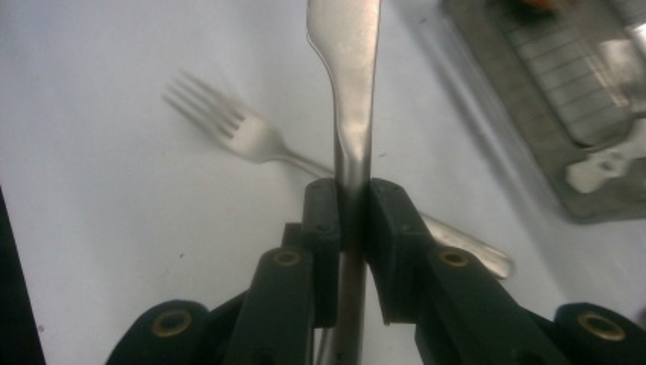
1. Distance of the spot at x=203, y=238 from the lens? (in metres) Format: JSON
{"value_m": 0.171}
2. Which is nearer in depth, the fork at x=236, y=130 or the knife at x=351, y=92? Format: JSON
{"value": "knife"}
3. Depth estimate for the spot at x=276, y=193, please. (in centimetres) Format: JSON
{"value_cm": 17.5}
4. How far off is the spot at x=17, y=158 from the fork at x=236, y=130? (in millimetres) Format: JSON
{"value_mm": 124}
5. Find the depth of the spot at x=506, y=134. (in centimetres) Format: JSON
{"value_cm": 17.7}
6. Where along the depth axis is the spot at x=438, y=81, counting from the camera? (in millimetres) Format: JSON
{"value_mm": 185}
